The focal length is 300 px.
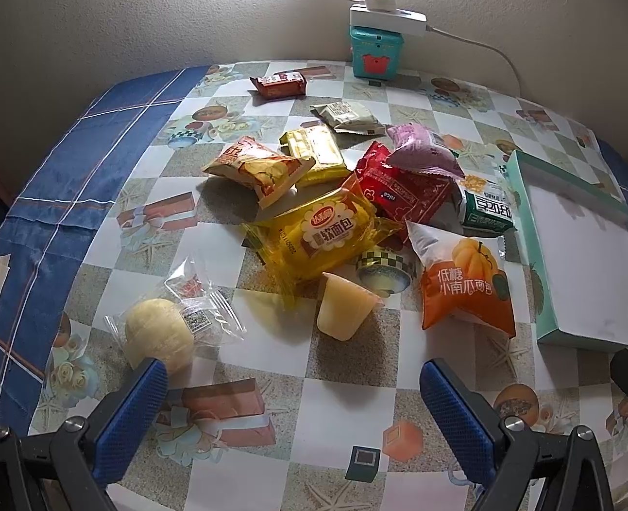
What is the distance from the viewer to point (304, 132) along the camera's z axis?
305 millimetres

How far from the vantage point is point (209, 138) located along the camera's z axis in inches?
13.18

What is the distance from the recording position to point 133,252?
249 mm

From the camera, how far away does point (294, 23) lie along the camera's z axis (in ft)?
1.308

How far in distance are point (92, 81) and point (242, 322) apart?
71.5 cm

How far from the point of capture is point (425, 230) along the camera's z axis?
0.219m

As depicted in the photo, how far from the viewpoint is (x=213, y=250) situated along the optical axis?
0.249m

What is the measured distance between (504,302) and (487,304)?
0.017 metres

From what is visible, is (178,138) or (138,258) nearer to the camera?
(138,258)

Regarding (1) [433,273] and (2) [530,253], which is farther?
(2) [530,253]

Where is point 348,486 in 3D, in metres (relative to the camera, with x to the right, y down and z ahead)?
(0.026, 0.149, 0.151)

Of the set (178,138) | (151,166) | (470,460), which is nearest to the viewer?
(470,460)

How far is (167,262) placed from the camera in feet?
0.798

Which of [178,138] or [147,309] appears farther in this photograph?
[178,138]

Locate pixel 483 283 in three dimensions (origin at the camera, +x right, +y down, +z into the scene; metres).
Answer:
(0.117, 0.017, 0.182)

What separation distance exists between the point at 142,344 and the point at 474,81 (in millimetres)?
625

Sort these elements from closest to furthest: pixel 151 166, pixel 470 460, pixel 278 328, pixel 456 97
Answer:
pixel 470 460, pixel 278 328, pixel 151 166, pixel 456 97

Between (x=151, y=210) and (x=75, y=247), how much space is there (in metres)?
0.105

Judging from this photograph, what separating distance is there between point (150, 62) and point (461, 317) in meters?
0.686

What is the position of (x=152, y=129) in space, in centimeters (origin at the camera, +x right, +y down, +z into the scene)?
(-22.9, -18.9, 36.0)

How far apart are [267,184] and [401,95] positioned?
29.3 cm

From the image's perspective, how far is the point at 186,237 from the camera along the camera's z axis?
0.841 ft

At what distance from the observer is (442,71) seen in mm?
433
